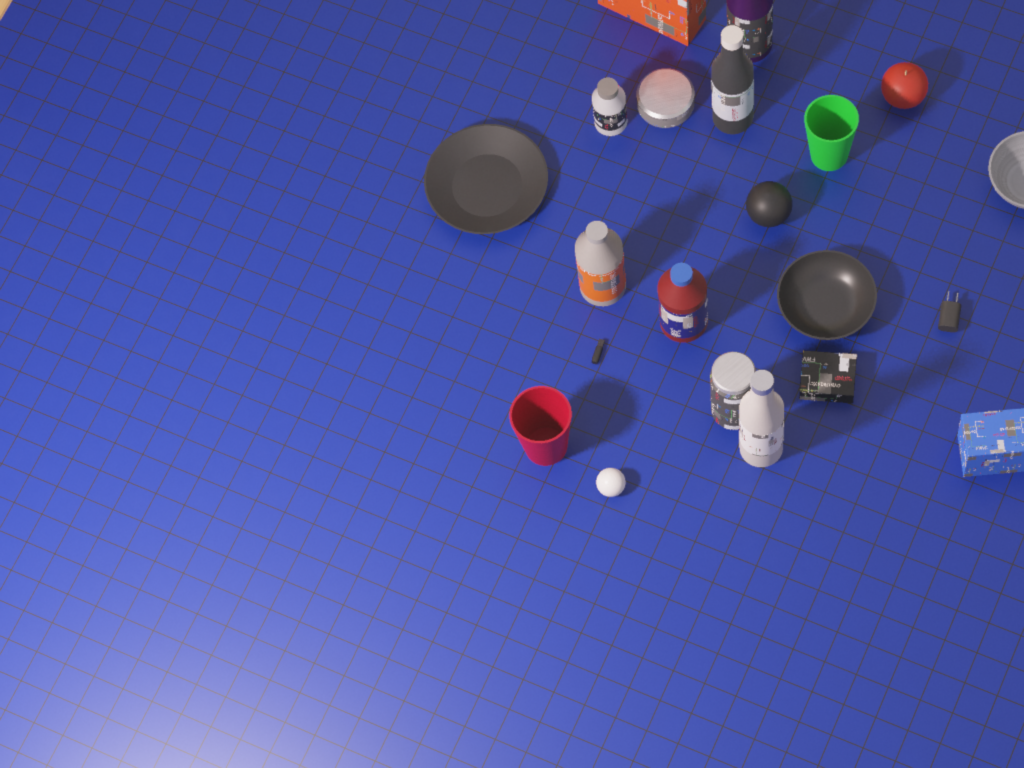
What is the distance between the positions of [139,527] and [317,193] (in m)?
0.57

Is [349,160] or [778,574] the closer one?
[778,574]

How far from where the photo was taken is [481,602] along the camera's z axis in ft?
11.99

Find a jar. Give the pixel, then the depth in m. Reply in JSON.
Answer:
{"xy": [729, 387], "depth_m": 3.607}

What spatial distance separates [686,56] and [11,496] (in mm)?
1180

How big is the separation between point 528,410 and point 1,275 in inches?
32.58

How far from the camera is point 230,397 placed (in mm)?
3810

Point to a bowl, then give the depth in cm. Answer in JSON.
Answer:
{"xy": [826, 295], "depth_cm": 379.4}

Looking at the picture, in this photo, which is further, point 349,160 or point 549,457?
point 349,160

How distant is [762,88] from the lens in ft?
12.93

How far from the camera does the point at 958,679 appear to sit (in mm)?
3557

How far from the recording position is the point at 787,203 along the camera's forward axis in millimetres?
3803

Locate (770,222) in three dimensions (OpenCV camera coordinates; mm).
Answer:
(368, -230, 3808)

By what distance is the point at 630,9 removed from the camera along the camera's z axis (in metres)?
3.98

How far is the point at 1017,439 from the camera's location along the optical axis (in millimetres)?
3606

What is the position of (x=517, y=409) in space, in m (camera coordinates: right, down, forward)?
(0.008, 0.035, 3.664)

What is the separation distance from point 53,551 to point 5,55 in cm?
81.8

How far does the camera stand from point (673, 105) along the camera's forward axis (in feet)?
12.80
